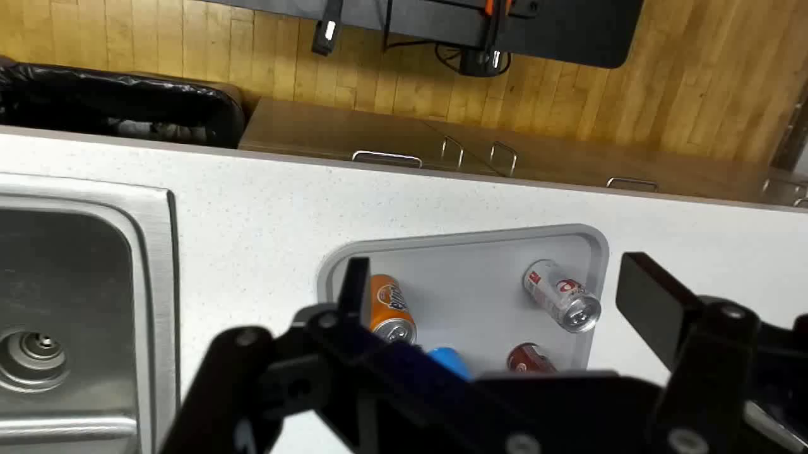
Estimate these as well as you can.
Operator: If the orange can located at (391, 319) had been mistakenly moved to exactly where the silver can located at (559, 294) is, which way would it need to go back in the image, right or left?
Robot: Left
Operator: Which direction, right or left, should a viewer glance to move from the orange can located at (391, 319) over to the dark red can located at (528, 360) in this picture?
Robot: Right
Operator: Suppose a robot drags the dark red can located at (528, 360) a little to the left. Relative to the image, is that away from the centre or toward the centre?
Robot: Toward the centre
